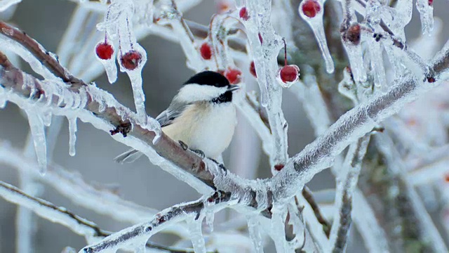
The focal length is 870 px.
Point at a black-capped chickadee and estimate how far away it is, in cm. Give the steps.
Pixel: (199, 116)
Endpoints: (121, 162), (237, 85)
Span in the image = sqrt((237 - 121)**2 + (162 - 85)**2) = 139 px
Real span ~ 11.8 cm
Depth = focal length * real span / span in the image = 870 * 11.8 / 139 = 73.9 cm
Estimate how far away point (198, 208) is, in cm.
56.6
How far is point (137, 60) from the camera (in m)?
0.487
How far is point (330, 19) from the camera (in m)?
0.754
